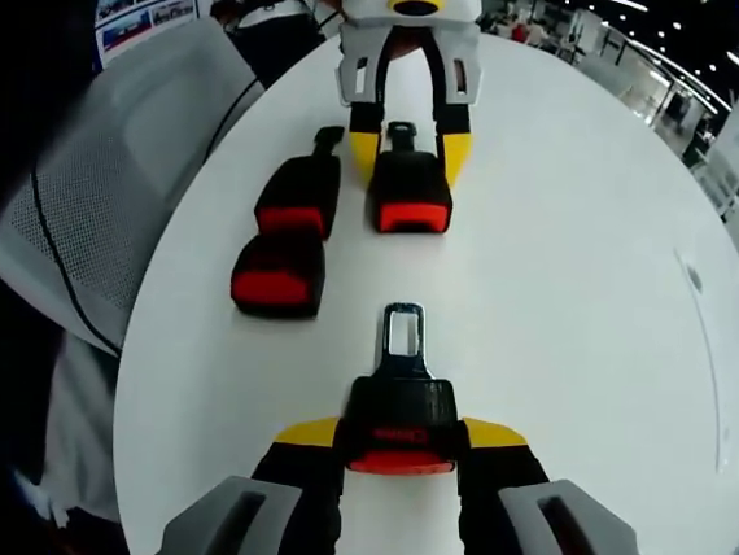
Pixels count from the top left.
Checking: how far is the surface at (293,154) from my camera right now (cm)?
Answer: 25.0 cm
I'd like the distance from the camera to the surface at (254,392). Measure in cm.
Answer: 14.1 cm
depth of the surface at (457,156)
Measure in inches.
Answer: 7.3 in
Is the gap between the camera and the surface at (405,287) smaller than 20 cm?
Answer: yes
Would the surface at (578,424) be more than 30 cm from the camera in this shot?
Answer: no
